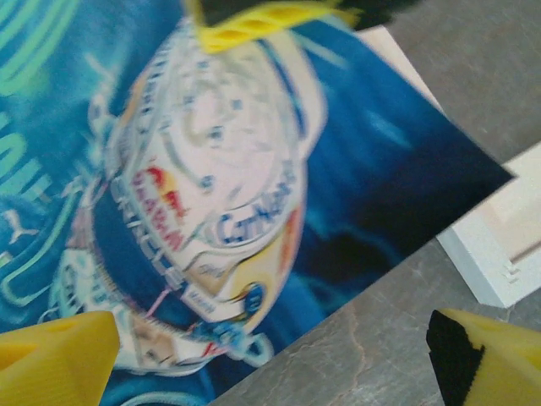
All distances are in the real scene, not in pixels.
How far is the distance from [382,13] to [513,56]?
8.63 inches

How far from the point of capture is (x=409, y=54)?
24.1 centimetres

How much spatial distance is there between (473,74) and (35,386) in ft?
0.96

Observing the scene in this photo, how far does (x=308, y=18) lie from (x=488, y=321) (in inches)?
3.65

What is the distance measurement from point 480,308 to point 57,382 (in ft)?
0.76

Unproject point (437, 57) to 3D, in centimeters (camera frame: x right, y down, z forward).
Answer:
(12.5, -10.7, 24.1)

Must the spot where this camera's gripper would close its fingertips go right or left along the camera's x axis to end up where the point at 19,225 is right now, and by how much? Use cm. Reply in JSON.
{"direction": "left", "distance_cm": 16.2}

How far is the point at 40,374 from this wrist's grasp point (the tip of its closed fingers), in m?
0.05

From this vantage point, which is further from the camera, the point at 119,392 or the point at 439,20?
the point at 439,20

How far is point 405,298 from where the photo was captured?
21.2 centimetres

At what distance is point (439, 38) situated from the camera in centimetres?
24.3

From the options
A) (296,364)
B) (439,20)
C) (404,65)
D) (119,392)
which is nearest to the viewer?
(119,392)

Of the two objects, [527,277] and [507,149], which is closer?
[527,277]

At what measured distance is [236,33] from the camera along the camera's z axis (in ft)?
0.33

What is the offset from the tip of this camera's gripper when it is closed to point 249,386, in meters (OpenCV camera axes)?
(-0.011, 0.078, 0.109)

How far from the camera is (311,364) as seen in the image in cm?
20.5

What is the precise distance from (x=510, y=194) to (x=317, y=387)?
0.577 ft

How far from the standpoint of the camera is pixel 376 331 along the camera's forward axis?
0.21 m

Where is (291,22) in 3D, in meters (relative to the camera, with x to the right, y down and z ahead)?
(0.007, -0.052, 0.094)

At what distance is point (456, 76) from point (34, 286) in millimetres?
320

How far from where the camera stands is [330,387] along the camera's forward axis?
0.20 metres

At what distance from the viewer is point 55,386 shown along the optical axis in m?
0.07

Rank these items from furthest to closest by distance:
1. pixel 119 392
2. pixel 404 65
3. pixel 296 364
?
pixel 404 65
pixel 296 364
pixel 119 392

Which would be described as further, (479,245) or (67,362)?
(479,245)

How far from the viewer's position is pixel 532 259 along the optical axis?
7.73 inches

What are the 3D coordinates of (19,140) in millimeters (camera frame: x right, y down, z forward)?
(-167, -43, 222)

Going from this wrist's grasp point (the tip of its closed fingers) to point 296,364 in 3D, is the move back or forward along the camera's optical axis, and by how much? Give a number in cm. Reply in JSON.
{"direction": "forward", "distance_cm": 11.1}
